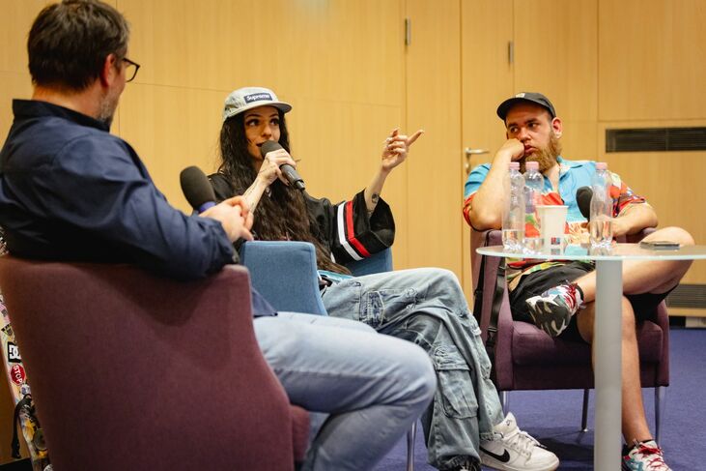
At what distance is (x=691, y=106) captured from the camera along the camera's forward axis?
19.4 feet

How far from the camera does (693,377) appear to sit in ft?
14.1

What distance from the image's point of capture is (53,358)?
64.2 inches

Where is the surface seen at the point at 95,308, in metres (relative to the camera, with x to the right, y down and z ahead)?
(-0.48, 0.13, 1.59)

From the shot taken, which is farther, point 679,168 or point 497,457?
point 679,168

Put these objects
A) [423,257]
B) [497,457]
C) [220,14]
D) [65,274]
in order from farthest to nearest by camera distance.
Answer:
[423,257] → [220,14] → [497,457] → [65,274]

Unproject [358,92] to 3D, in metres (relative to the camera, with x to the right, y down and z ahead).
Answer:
(0.03, -0.81, 4.91)

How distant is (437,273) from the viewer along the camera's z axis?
2641 mm

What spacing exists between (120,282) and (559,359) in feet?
5.44

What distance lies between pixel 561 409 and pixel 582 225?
95 centimetres

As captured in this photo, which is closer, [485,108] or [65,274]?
[65,274]

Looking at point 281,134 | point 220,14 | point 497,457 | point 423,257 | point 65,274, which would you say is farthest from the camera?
point 423,257

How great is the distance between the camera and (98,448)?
5.37ft

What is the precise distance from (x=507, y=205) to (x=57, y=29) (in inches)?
59.4

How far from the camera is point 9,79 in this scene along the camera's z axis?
3.29 m

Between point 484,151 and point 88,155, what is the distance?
4.35 meters

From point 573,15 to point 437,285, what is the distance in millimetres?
4076

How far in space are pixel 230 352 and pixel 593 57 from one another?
5085 mm

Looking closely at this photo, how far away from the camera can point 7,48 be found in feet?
10.9

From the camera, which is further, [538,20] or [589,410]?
[538,20]

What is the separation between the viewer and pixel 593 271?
115 inches

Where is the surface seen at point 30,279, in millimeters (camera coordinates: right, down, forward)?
(-602, 81, 1614)

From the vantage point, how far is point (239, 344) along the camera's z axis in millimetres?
1653
